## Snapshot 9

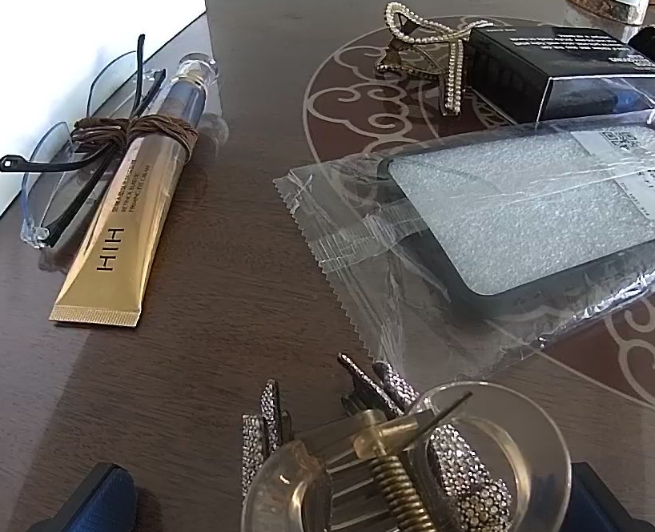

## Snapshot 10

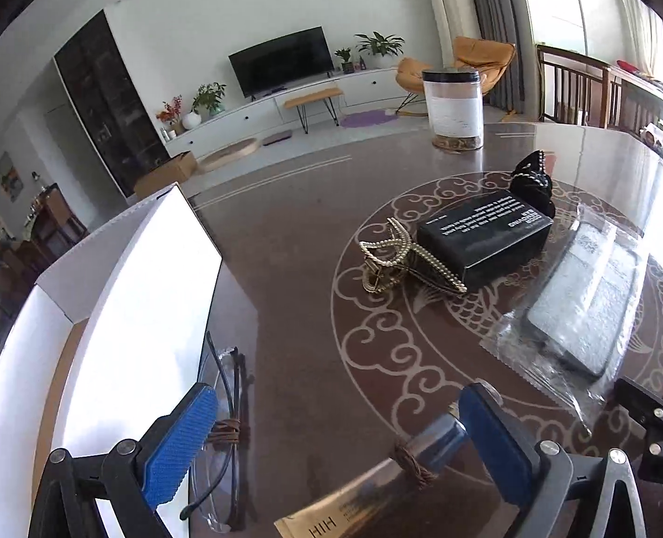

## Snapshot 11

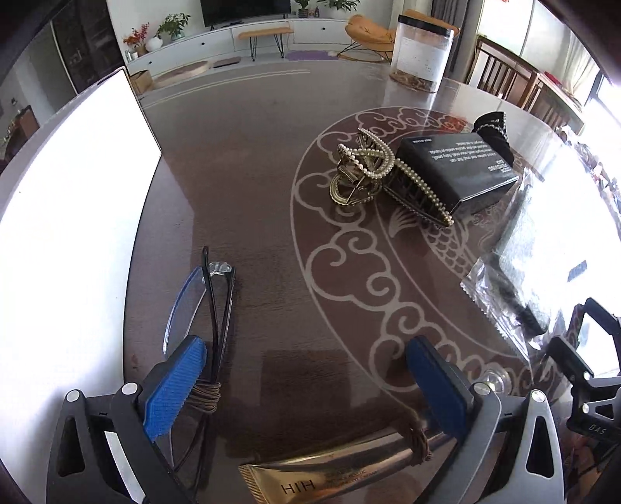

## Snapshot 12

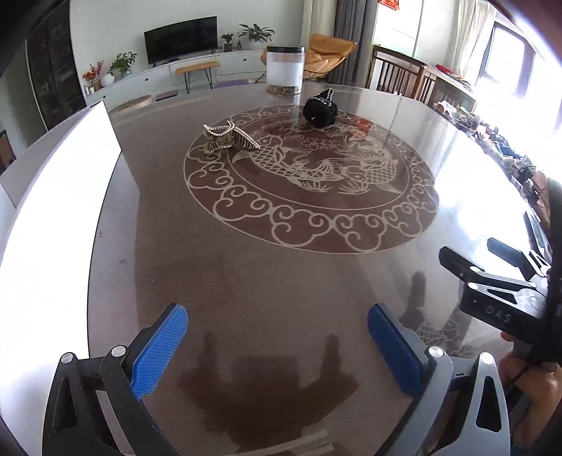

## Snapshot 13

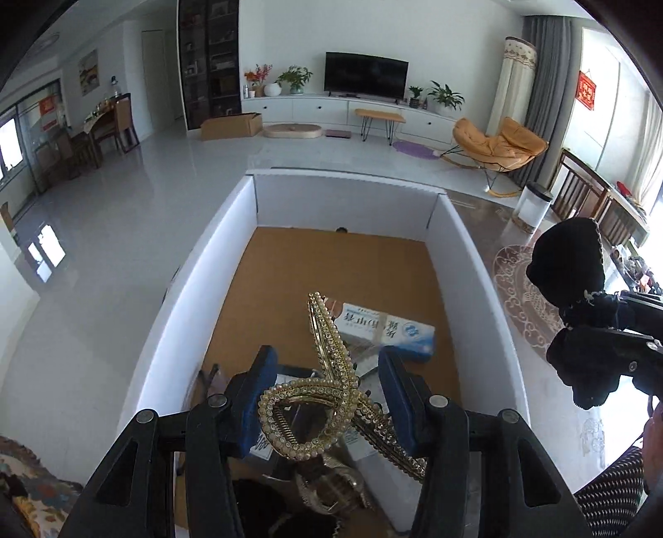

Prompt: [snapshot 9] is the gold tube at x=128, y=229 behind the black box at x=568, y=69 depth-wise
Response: No

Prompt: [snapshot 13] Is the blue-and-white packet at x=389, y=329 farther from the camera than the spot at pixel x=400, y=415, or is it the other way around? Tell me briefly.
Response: The blue-and-white packet at x=389, y=329.

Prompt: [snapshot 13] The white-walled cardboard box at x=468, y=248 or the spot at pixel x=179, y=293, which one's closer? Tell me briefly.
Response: Should be the spot at pixel x=179, y=293.

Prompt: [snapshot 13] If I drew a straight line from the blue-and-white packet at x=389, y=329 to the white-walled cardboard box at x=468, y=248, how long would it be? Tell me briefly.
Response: 13.3cm

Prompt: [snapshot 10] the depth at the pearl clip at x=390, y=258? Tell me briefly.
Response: I'd estimate 21.1cm.

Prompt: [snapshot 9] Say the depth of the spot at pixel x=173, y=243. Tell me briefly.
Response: It's roughly 16.7cm from the lens.

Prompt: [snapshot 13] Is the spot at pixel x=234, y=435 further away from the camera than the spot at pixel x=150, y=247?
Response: No

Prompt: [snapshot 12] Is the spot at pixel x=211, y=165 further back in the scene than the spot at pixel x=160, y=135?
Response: No

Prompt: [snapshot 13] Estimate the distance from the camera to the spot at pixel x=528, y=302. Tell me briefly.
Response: The camera is 34.6cm from the spot at pixel x=528, y=302.

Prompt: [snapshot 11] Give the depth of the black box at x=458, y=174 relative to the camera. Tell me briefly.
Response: Roughly 11.9cm.

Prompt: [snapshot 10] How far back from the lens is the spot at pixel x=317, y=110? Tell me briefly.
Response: Looks like 239.0cm.

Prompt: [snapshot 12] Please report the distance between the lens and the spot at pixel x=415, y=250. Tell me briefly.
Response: Roughly 18.5cm.

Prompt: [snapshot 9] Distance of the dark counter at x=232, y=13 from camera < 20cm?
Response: No

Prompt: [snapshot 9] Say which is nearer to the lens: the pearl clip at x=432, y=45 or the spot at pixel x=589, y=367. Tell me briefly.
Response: The spot at pixel x=589, y=367 sits closer.

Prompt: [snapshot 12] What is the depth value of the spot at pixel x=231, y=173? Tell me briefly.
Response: The spot at pixel x=231, y=173 sits about 23.4cm away.

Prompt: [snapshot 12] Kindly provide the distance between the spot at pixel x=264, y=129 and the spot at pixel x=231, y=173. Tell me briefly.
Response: roughly 12.0cm

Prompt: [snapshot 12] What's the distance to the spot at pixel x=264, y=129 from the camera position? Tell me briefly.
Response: I'd say 29.9cm.

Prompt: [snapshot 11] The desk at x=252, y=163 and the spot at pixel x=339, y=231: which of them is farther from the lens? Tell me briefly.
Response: It would be the desk at x=252, y=163.

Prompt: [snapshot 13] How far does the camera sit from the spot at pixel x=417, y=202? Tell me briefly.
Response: The camera is 35.0cm from the spot at pixel x=417, y=202.

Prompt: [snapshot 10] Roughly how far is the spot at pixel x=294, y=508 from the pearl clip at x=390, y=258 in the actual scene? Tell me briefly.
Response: Estimated: 18.0cm.

